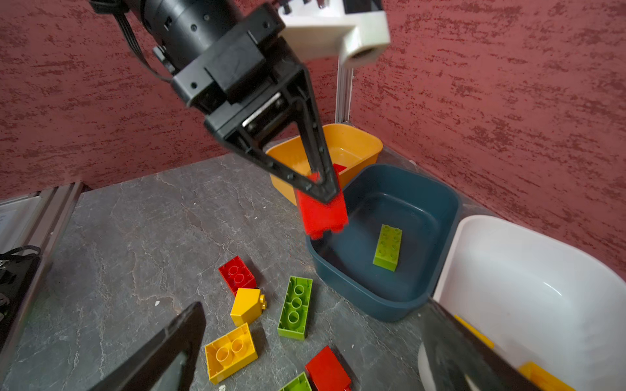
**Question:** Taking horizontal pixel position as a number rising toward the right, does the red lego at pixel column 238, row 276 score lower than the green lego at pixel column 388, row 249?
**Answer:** Yes.

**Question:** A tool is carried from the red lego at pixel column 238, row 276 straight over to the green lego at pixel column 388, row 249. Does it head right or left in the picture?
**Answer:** Right.

